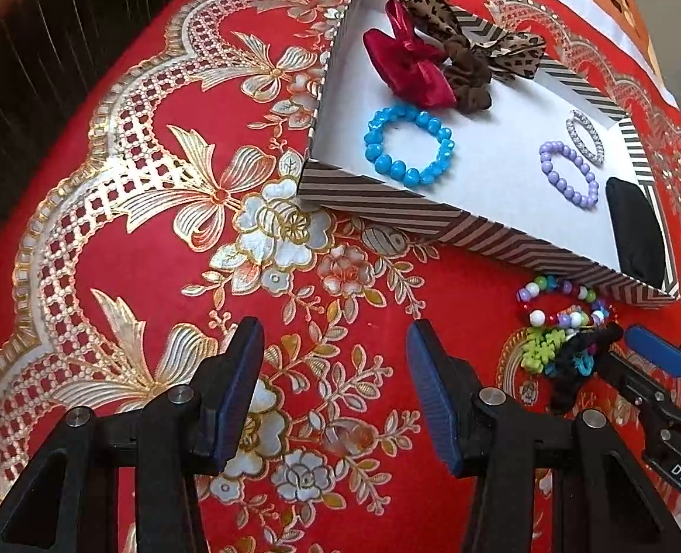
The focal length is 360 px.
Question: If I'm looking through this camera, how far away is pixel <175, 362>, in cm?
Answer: Approximately 14.9 centimetres.

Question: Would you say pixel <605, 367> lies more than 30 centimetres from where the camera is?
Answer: no

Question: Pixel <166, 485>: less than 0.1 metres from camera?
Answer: yes

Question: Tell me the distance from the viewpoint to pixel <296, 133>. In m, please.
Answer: Somewhere near 0.201 metres.

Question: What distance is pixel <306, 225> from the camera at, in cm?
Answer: Around 18.4 centimetres.

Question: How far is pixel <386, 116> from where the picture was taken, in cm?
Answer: It's roughly 20.7 centimetres from the lens.

